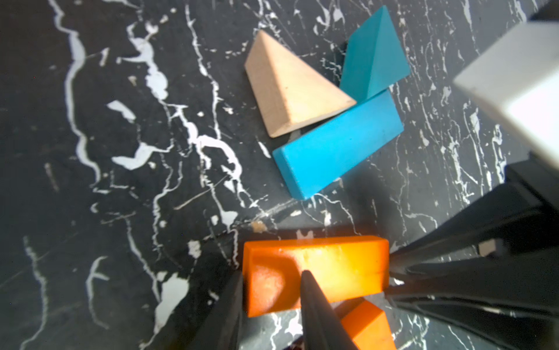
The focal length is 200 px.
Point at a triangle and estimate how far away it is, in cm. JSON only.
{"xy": [290, 90], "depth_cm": 8.7}
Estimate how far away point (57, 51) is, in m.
0.082
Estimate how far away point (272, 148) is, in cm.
11.3
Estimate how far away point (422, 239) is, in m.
0.108
